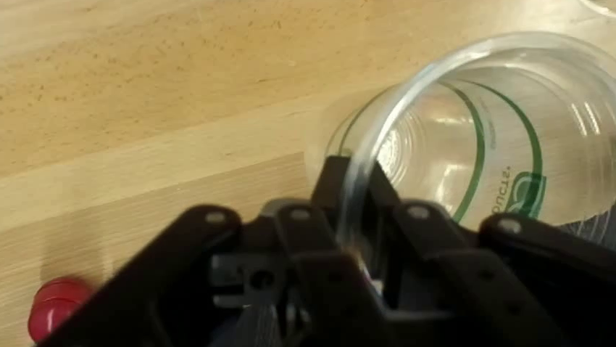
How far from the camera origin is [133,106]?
399 mm

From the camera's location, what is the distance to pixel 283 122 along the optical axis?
0.419 meters

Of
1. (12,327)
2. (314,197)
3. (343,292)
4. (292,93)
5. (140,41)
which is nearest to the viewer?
(343,292)

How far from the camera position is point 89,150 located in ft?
1.326

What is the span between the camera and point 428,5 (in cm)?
40.7

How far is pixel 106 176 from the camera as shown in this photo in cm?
41.2

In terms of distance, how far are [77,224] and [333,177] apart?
0.334 m

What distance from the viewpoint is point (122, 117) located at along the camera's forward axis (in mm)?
400

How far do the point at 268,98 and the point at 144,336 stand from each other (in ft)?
1.105

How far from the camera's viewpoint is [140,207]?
42.4 centimetres

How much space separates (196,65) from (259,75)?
4.8 centimetres

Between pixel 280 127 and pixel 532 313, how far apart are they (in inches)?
13.40

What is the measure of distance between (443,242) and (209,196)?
0.329m

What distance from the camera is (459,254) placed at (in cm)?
10.7

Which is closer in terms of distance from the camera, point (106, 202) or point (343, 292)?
point (343, 292)

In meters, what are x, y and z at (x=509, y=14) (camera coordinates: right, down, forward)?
(0.151, -0.120, 0.417)

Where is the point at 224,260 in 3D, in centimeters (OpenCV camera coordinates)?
(-1.7, 1.8, 10.8)

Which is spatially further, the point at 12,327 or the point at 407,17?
the point at 12,327

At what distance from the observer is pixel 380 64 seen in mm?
415

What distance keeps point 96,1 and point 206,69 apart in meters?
0.092

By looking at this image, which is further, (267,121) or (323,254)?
(267,121)

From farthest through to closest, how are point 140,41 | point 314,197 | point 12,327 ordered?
point 12,327
point 140,41
point 314,197

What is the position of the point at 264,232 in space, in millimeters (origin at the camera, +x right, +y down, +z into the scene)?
(-10, 13, 119)
